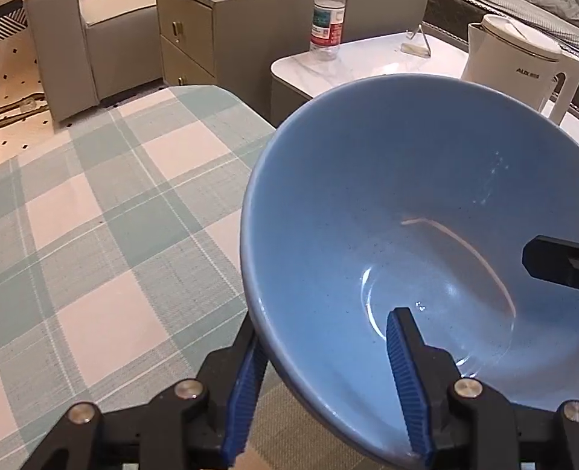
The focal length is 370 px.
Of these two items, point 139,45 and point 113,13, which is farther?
point 139,45

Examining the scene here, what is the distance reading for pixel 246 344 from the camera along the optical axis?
9.8 cm

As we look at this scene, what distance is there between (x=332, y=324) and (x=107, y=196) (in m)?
0.29

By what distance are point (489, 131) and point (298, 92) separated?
1.782 ft

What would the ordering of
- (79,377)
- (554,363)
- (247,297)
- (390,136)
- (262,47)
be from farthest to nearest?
(262,47) > (79,377) > (390,136) > (554,363) > (247,297)

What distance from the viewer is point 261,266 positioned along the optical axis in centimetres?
10.9

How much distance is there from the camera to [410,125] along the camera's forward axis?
0.17 metres

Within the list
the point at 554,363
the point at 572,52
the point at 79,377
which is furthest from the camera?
the point at 572,52

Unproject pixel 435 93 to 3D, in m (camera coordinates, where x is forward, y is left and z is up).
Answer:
(0.164, -0.071, 0.071)

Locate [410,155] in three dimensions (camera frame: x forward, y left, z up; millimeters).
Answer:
(176, -60, 40)

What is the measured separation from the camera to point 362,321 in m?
0.16

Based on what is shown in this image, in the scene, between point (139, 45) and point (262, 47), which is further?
point (139, 45)

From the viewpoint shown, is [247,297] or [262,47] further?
[262,47]

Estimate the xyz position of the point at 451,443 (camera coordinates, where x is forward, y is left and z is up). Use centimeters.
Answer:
(6.3, -3.2, -4.4)

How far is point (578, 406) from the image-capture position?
58mm

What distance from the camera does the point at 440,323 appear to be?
6.74 inches

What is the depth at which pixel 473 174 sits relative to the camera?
0.17m

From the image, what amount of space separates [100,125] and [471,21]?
1415mm

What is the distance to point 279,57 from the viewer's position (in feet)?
2.64

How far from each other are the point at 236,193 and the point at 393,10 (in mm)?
879

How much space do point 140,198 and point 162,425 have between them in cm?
30.5

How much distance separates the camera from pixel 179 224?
0.32m

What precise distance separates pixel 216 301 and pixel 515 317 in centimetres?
20.5
